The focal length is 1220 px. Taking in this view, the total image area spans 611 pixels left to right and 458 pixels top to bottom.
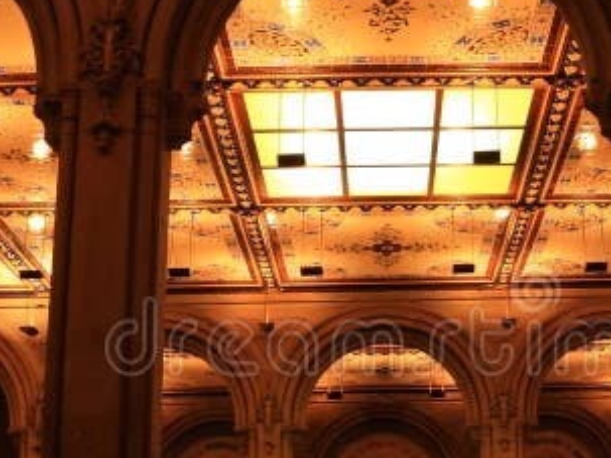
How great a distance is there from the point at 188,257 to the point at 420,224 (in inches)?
133

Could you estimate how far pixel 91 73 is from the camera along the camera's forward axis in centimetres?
857

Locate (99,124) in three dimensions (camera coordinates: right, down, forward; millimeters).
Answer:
(-1374, -696, 8418)

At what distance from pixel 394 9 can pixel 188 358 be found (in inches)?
458

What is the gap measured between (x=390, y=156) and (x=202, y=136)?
2188 millimetres

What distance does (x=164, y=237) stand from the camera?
866 centimetres

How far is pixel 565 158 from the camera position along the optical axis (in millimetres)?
14025

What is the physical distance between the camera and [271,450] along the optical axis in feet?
58.3

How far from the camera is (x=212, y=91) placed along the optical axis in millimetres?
12470

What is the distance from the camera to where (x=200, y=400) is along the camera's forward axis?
23202 millimetres

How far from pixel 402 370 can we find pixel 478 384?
3989mm

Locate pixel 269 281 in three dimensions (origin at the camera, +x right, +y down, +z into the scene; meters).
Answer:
(-0.53, 0.79, 18.28)

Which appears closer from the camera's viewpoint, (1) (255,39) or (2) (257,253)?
(1) (255,39)

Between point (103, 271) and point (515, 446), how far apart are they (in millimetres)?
10936

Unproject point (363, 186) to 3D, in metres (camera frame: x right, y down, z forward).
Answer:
(0.73, -0.51, 15.01)

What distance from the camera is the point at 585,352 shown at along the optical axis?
2134cm

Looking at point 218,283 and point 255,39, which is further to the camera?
point 218,283

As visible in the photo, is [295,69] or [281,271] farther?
[281,271]

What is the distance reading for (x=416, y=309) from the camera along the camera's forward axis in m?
18.3

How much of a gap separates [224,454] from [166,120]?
50.4 ft

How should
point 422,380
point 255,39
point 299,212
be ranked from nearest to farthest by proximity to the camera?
point 255,39 < point 299,212 < point 422,380

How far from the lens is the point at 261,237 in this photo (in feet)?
54.1

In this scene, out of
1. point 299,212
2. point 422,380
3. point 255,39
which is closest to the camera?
point 255,39
